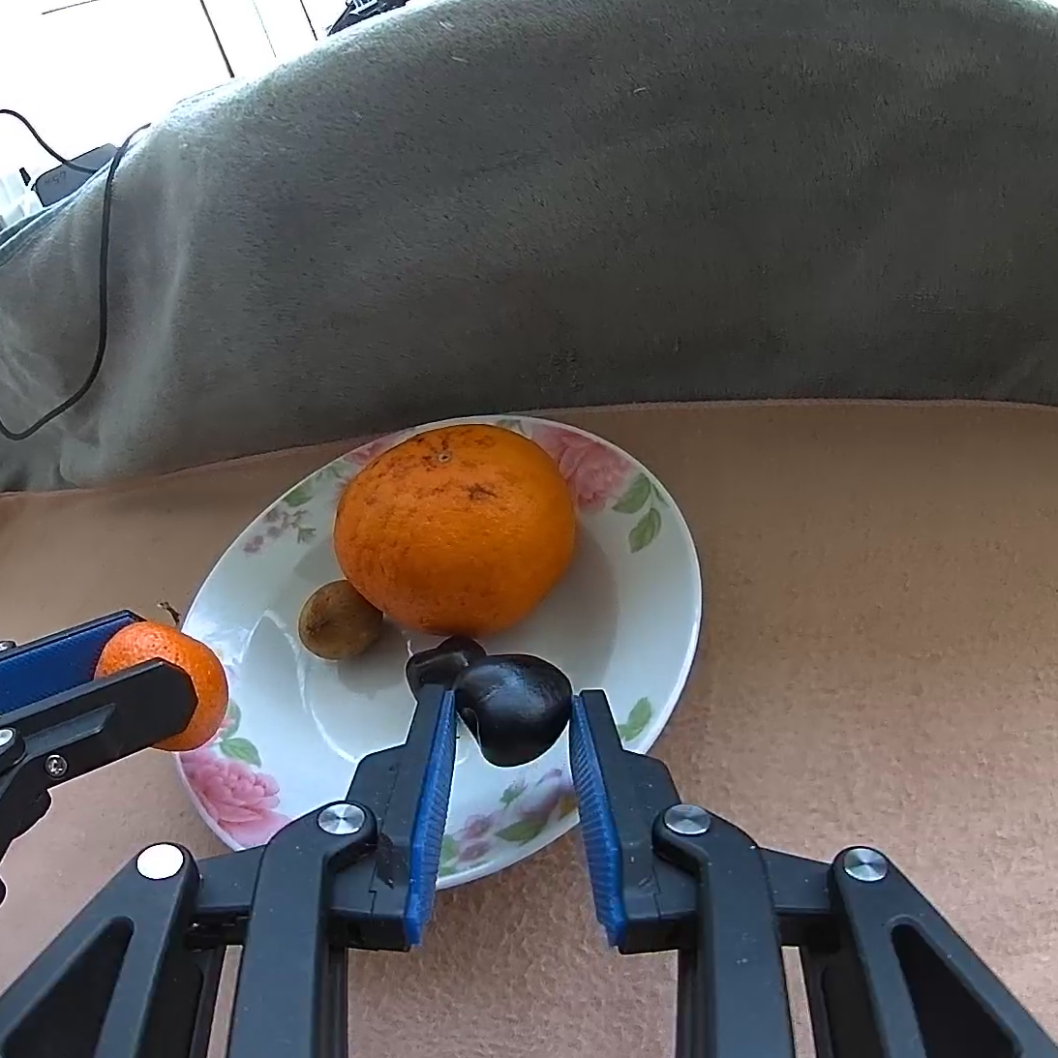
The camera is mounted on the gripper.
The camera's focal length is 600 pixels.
When sorting by increasing size, is it an error if the tangerine seen at (455, 531) comes later than the dark fruit seen at (514, 702)?
1. no
2. yes
Answer: 1.
Is a small cleared corner of the counter enough for the dark fruit seen at (514, 702) if it's enough for the tangerine seen at (455, 531)?
1. yes
2. no
Answer: 1.
